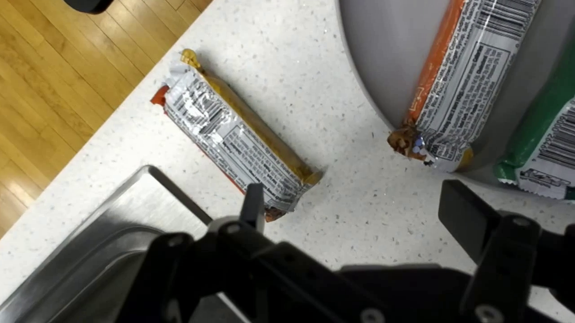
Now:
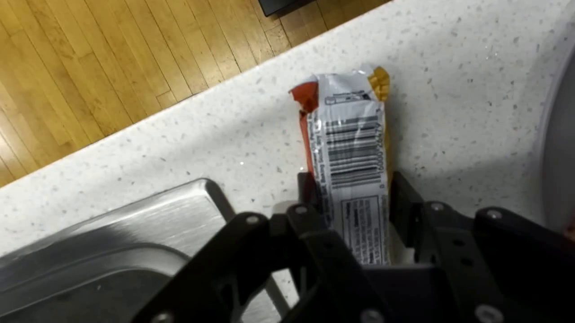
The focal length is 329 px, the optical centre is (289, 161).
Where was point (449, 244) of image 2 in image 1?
on the gripper
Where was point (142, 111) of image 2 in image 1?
hidden
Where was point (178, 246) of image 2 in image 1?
[145, 223]
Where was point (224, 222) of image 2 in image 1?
[169, 194]
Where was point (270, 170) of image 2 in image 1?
[187, 144]
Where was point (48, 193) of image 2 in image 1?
[49, 212]
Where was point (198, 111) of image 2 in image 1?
[125, 117]
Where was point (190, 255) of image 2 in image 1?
[156, 228]
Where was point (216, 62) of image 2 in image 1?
hidden
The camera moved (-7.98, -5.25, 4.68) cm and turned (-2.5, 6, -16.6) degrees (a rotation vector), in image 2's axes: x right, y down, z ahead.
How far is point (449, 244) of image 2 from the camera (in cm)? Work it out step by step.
In image 1: it moves with the camera, so can't triangulate
Estimated depth ≈ 9.9 cm
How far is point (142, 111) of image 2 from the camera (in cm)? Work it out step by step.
In image 1: hidden, so can't triangulate
Estimated depth ≈ 108.3 cm
